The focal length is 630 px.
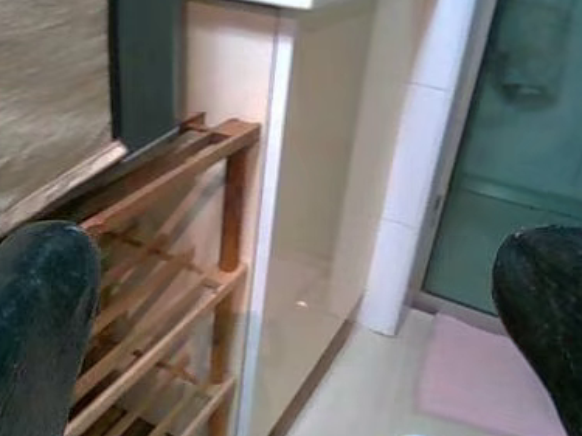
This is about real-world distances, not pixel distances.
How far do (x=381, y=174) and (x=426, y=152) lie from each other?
0.347ft

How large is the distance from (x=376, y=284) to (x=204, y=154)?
791 mm

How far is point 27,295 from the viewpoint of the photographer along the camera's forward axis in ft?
0.238

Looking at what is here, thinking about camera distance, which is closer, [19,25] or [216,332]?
[19,25]

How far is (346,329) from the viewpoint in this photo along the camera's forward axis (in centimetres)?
133.7

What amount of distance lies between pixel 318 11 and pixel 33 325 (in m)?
0.630

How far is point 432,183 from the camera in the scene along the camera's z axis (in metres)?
1.208

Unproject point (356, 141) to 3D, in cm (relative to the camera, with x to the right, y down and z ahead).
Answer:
(9.5, -11.2, 93.2)

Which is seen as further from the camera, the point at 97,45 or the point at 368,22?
the point at 368,22

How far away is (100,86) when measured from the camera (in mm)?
441

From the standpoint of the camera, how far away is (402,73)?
1.044m

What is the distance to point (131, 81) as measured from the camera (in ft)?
1.575

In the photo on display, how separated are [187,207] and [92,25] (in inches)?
12.62

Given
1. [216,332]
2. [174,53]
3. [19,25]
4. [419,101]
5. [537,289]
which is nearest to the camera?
[537,289]

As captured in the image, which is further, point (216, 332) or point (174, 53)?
point (216, 332)

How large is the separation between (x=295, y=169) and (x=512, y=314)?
2.152 ft

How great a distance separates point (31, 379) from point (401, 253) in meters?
1.224

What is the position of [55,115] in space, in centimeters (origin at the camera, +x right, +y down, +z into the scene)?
(-15.5, -6.7, 40.3)

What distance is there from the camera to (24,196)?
1.286 feet

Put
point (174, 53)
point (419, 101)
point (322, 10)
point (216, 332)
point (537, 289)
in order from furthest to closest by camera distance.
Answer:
point (419, 101), point (216, 332), point (322, 10), point (174, 53), point (537, 289)

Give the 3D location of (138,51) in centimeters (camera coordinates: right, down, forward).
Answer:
(-11.8, -12.9, 47.9)

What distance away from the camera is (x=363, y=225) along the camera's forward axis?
1.138 metres

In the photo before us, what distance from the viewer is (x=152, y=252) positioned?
717mm
